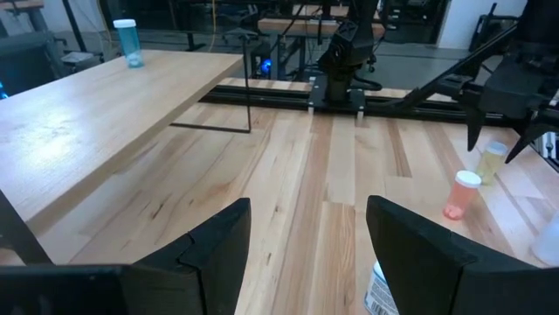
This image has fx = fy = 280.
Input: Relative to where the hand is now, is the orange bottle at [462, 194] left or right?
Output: Right
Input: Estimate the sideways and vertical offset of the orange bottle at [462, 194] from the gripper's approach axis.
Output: 8.2in to the right, then 3.9in down
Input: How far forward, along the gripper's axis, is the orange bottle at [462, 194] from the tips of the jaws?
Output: 8.3in
